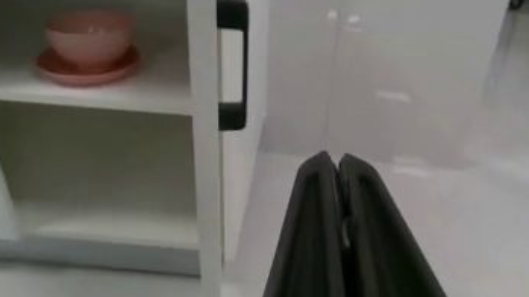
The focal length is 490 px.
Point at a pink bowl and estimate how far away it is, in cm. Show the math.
Position in the image: (79, 38)
Opposite edges: (49, 40), (129, 40)
Size in the image = 129 - 49 = 80 px
Physical size ~ 12.4 cm
Depth = focal length * physical size / size in the image = 490 * 12.4 / 80 = 76.0 cm
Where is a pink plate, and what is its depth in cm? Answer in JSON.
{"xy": [65, 75], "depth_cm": 79.8}
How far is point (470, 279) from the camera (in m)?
1.075
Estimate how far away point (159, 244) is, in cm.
92.2
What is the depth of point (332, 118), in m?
1.424
